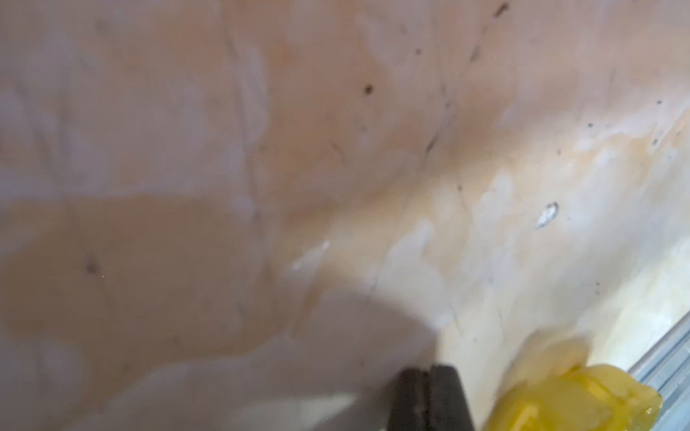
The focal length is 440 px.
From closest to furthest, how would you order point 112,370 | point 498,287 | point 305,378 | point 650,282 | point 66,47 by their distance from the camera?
point 66,47 → point 112,370 → point 305,378 → point 498,287 → point 650,282

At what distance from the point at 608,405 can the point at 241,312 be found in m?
0.117

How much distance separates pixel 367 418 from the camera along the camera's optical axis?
102 mm

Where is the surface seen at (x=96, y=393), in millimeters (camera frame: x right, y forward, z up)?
(-31, 67, -20)

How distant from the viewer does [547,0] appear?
0.235 feet

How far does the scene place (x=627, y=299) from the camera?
0.521 feet

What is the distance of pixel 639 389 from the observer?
0.138m

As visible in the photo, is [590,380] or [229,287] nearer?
[229,287]

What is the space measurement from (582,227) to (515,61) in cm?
6.2

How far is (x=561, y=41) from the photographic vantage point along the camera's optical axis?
7.8 centimetres

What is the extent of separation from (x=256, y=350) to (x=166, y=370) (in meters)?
0.013

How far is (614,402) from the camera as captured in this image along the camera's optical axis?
0.131 meters

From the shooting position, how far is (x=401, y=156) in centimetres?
7.3

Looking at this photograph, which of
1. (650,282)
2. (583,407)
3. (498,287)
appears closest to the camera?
(498,287)

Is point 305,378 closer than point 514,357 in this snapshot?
Yes

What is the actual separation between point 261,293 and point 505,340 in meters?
0.076

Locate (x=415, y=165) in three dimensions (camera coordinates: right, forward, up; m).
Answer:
(0.012, 0.075, 0.008)

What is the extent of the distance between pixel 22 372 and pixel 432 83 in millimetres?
62

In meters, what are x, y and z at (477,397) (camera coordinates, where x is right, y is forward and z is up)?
(0.037, 0.125, -0.046)

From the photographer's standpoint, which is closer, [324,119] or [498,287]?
[324,119]

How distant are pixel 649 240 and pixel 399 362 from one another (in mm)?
110

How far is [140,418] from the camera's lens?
0.072 m

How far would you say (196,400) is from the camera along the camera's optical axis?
0.076m
